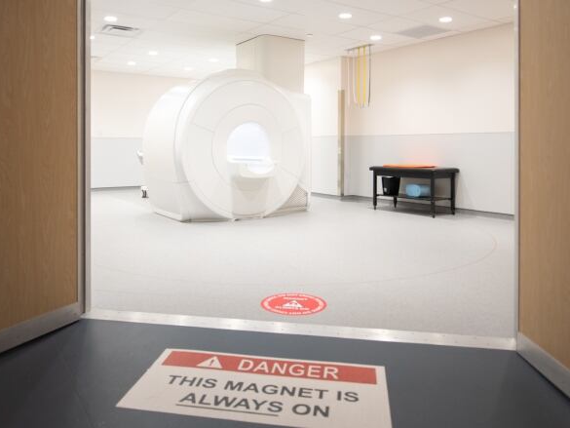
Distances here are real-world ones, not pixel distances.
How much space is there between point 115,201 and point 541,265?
7.70 metres

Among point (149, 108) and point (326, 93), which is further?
point (149, 108)

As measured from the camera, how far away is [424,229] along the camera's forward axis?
5993 millimetres

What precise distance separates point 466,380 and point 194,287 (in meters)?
1.93

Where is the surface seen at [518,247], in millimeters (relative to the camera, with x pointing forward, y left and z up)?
(2266, -1034, -147)

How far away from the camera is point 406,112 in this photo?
8.14 metres

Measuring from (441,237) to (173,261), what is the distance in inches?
115

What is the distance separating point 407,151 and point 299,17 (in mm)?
2926

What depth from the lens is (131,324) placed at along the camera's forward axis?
2.49 m

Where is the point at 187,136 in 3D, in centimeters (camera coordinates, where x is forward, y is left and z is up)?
(596, 117, 92)

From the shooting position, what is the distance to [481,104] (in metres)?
7.16

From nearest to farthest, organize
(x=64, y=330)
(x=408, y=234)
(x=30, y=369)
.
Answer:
(x=30, y=369)
(x=64, y=330)
(x=408, y=234)

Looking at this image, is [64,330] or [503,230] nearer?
[64,330]

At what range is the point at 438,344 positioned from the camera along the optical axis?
2.31 meters

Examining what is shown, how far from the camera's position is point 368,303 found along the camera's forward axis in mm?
3045

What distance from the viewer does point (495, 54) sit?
6923 millimetres

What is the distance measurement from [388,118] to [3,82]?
7090mm

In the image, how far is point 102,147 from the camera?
10.6m

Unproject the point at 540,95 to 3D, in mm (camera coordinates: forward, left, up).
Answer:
(2049, -1018, 475)

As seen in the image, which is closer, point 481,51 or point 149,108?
point 481,51

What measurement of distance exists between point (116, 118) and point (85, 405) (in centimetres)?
992

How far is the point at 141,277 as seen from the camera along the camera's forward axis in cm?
361

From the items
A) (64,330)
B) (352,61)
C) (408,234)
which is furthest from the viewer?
(352,61)
